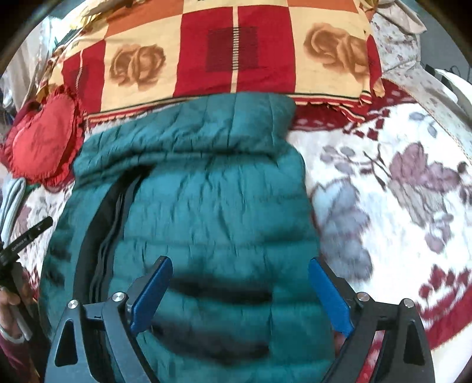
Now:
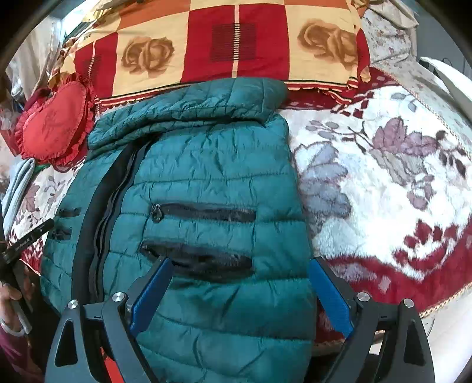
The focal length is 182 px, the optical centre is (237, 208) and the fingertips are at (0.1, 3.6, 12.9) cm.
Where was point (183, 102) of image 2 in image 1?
[175, 129]
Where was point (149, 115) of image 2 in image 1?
[136, 146]
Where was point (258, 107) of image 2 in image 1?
[268, 137]
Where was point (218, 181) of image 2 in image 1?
[225, 249]
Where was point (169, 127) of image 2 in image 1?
[160, 160]
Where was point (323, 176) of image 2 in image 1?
[344, 229]
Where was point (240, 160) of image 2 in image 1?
[251, 218]
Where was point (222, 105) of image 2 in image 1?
[224, 135]
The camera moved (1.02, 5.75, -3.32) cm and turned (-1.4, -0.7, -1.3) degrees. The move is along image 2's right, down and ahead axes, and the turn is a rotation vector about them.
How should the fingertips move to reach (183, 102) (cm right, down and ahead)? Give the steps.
Match in image 1: (175, 129)
Lens distortion: too large to triangulate
Depth by eye ≈ 24.0 cm
Right of the camera ≈ -8.5 cm
Down from the camera ≈ -16.6 cm
Offset = (right, down, depth) - fingertips = (-8.5, -16.6, 24.0) - (0.1, 3.6, 12.9) = (-8.6, -20.2, 11.1) cm
Between the fingers? no
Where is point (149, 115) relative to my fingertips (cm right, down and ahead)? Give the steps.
Match in image 1: (136, 146)
Lens distortion: too large to triangulate
Depth by eye ≈ 24.3 cm
Right of the camera ≈ -14.4 cm
Down from the camera ≈ -15.2 cm
Offset = (right, down, depth) - fingertips = (-14.4, -15.2, 24.3) - (0.1, 3.6, 12.9) = (-14.5, -18.8, 11.4) cm
Between the fingers? no
